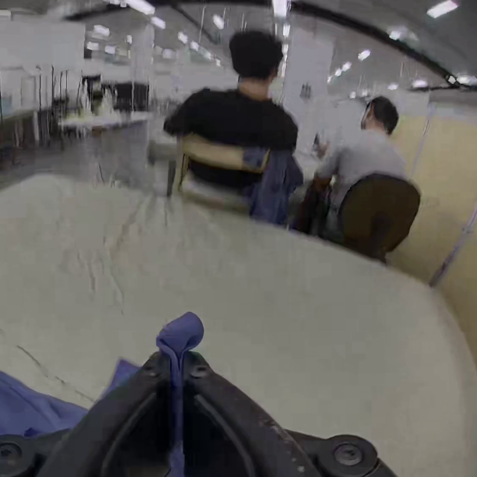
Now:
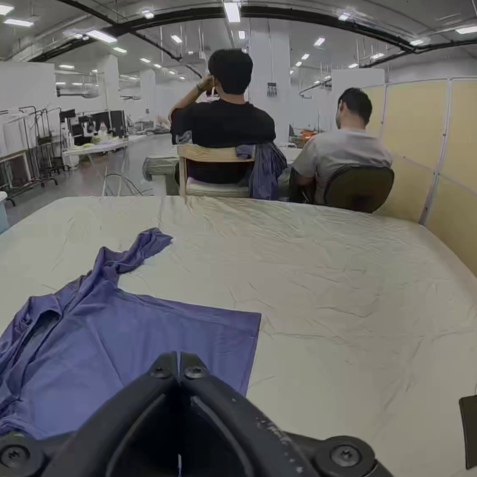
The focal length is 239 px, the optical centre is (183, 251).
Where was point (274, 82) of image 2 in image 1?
[309, 85]
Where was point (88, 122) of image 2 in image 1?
[109, 90]
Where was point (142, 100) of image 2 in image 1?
[173, 77]
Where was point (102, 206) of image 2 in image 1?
[74, 195]
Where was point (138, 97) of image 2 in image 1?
[169, 74]
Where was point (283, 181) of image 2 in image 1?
[295, 197]
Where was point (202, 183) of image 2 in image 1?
[201, 182]
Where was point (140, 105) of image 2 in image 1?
[170, 82]
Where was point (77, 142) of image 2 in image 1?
[93, 110]
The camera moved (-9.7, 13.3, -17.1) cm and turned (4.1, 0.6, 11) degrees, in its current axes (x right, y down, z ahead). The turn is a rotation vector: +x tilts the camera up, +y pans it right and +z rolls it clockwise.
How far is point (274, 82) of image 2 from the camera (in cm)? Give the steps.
In image 1: (309, 85)
Lens distortion: too large to triangulate
Estimated depth ≈ 469.4 cm
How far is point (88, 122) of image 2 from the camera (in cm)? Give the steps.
In image 1: (109, 90)
Lens distortion: too large to triangulate
Estimated depth ≈ 544.9 cm
